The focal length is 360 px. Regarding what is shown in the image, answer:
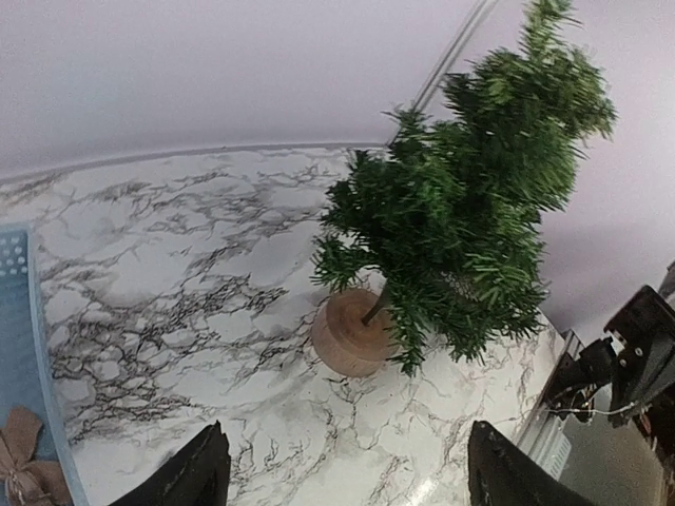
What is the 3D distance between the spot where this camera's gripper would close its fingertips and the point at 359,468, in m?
0.320

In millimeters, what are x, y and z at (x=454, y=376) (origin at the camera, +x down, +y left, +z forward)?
(179, -169, 509)

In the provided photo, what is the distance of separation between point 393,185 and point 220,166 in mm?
439

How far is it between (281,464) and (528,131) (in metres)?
0.379

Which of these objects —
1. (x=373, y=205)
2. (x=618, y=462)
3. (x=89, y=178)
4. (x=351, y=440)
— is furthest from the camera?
(x=618, y=462)

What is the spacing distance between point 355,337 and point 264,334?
0.368 ft

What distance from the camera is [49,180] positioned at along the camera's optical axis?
1.320 feet

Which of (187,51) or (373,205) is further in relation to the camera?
(187,51)

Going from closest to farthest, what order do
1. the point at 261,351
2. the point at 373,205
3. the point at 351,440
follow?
the point at 373,205
the point at 351,440
the point at 261,351

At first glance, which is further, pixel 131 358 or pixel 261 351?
pixel 261 351

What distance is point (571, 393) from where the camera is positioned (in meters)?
0.574

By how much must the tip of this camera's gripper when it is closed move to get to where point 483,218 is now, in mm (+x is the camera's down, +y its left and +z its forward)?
(-84, -103, 158)

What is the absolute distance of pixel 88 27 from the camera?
0.322 meters

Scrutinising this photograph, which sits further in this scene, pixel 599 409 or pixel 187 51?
pixel 599 409

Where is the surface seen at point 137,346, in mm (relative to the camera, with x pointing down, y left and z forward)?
(94, 226, 337)

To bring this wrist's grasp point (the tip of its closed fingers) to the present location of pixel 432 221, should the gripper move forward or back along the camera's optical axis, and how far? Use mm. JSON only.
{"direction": "forward", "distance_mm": 155}

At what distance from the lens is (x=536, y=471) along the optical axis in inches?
2.43

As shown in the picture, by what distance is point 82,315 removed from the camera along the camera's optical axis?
0.323 m

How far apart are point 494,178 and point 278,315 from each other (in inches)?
12.23

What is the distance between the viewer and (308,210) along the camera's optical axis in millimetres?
623

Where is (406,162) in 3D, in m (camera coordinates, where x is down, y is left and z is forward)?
(-0.072, -0.046, 0.253)

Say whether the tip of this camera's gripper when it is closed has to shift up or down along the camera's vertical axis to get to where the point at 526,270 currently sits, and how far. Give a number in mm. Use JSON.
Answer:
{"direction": "up", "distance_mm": 45}

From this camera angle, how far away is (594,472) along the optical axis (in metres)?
0.489

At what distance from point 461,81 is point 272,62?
1.494 ft

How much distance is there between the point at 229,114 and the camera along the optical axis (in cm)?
61.2

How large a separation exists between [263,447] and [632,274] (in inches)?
33.46

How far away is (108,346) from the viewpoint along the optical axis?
1.046 feet
